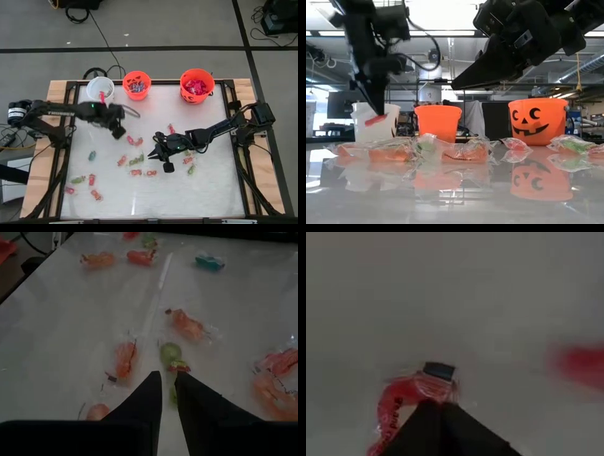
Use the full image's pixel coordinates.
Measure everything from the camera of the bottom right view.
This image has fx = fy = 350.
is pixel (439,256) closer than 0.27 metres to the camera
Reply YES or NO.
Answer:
YES
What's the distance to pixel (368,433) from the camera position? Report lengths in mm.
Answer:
It's 173 millimetres away.
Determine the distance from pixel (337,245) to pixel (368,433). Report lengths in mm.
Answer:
Best guess: 97 millimetres.
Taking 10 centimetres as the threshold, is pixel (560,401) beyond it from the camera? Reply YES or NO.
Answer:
YES
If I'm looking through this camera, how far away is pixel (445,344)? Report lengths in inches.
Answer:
It's roughly 7.0 inches from the lens.
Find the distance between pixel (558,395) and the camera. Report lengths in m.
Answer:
Looks like 0.185 metres.
